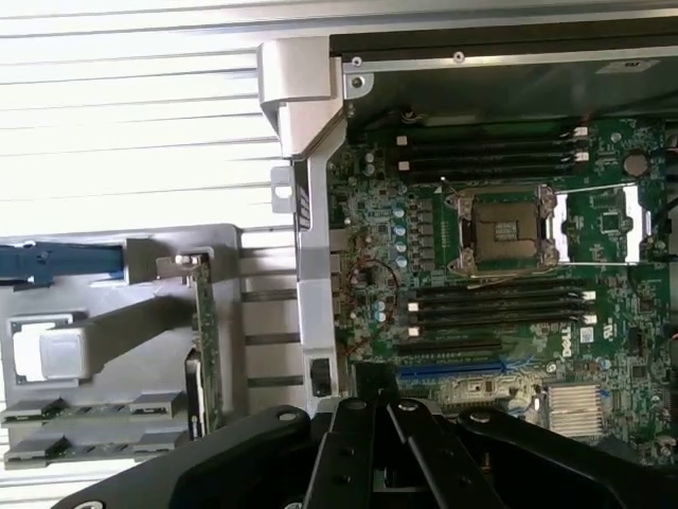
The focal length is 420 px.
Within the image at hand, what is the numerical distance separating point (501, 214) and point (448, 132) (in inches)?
3.26

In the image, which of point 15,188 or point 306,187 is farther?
point 15,188

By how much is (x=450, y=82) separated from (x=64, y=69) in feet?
1.12

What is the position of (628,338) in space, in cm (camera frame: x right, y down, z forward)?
(25.4, 7.0, 36.1)

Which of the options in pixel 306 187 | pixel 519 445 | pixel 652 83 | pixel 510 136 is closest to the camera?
pixel 519 445

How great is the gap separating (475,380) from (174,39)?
1.313 feet

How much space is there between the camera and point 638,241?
302 mm

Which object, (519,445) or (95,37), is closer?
(519,445)

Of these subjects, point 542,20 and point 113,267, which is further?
point 542,20

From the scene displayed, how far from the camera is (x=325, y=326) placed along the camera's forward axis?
0.675ft

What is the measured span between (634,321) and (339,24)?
36.8 centimetres

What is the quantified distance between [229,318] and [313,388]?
0.19 meters

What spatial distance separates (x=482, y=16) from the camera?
1.211 feet

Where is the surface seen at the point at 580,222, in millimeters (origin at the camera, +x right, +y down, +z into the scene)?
(209, -32, 357)

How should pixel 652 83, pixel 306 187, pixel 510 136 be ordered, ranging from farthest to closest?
pixel 510 136 > pixel 652 83 > pixel 306 187

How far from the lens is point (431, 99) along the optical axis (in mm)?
273

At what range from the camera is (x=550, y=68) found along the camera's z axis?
0.695 feet

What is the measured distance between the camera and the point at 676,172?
358 mm

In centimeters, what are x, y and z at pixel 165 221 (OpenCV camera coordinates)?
(-15.5, -3.4, 37.2)

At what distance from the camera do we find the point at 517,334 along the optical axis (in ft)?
1.18

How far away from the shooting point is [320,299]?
0.673ft

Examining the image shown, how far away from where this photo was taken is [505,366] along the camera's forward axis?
0.35 m

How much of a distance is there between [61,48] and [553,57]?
1.302 feet
